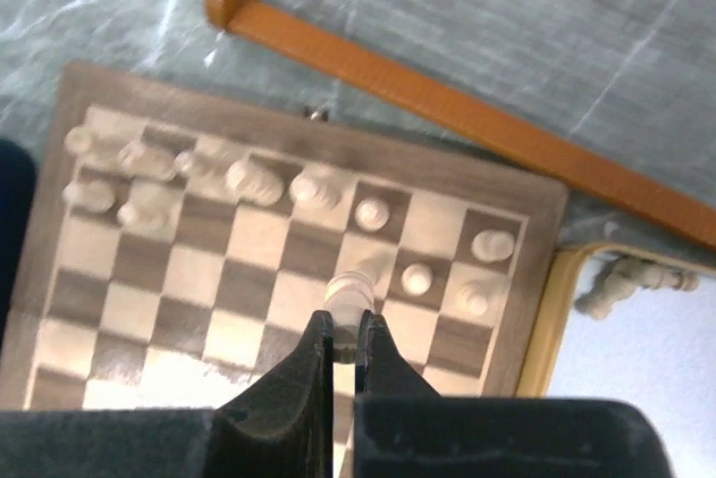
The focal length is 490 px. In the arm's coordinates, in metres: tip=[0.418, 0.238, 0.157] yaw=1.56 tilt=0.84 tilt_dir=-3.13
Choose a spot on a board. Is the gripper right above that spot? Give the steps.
Board: at (173, 307)
Going straight down, the gripper lands at: (372, 289)
Gap right in the image ≈ -0.113 m
Gap up in the image ≈ -0.010 m
Image right, in the arm's axes = (cos(yaw), sin(yaw)) = (cos(1.56), sin(1.56)) = (0.011, 1.000)
Image up, in the arm's axes = (-sin(yaw), cos(yaw)) = (-1.000, 0.011)
Move = gap right · image right + gap up · image up = -0.113 · (0.011, 1.000) + (-0.010) · (-1.000, 0.011) = (0.009, -0.113) m
New position = tip + move = (0.418, 0.238) + (0.009, -0.113) = (0.427, 0.125) m
Distance to move = √(0.009² + (-0.113)²) = 0.113 m
Lined up (within 0.02 m)? 0.113 ≥ 0.02, so no
